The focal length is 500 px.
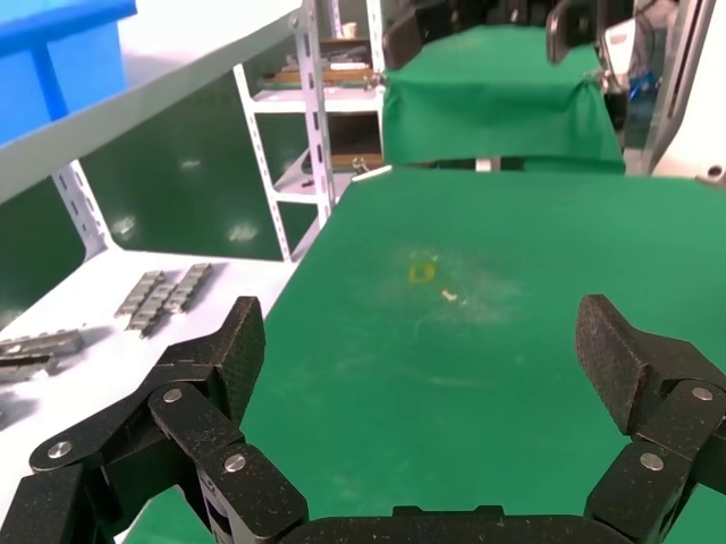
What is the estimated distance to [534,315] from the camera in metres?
0.534

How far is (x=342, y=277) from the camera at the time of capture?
61.3 centimetres

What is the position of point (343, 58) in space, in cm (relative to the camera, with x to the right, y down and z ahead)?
(-6.8, -75.4, 174.9)

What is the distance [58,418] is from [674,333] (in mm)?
725

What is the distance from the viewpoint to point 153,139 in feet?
11.547

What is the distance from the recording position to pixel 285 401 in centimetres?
46.4

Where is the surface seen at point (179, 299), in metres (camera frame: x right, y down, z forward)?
(-0.286, 0.044, 0.784)

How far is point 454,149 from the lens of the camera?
139.6cm

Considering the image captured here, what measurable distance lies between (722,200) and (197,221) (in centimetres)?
228.1

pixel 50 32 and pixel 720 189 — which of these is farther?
pixel 720 189

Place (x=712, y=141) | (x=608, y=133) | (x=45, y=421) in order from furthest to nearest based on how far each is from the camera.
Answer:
(x=712, y=141) → (x=608, y=133) → (x=45, y=421)

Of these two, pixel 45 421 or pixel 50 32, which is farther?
pixel 45 421

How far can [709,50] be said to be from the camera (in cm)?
151.4

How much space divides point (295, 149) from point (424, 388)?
2628 millimetres

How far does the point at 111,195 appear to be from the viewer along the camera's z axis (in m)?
2.856

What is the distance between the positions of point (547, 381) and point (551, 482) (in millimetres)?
107

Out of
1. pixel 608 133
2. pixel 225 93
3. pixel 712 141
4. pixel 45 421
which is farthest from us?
pixel 225 93

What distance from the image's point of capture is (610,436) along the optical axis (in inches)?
15.89

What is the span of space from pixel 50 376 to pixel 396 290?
49.6 cm

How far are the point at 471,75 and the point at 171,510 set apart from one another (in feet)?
4.034

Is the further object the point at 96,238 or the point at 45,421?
the point at 96,238

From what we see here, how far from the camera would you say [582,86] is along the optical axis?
1.260 metres

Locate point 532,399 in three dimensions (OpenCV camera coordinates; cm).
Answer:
(15.6, 11.7, 44.4)
